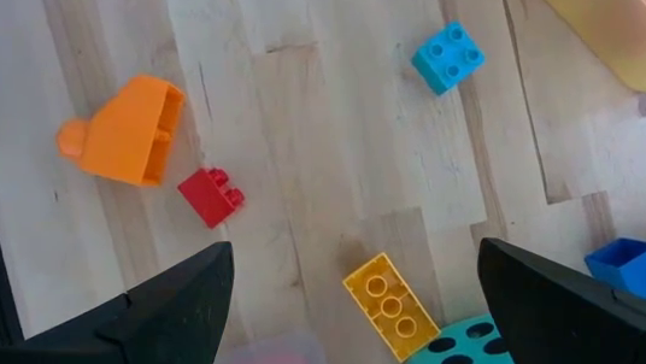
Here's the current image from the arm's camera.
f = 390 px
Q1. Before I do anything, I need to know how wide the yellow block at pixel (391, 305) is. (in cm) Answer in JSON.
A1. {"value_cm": 3.3}

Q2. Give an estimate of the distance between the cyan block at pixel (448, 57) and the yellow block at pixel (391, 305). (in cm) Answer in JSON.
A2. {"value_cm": 16.1}

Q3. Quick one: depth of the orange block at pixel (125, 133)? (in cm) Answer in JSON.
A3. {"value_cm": 22.6}

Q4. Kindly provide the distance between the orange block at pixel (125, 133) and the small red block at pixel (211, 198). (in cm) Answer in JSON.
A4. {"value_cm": 6.2}

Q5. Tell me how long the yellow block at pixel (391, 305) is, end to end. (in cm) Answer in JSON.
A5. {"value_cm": 6.6}

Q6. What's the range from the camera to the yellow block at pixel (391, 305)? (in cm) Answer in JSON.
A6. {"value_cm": 24.8}

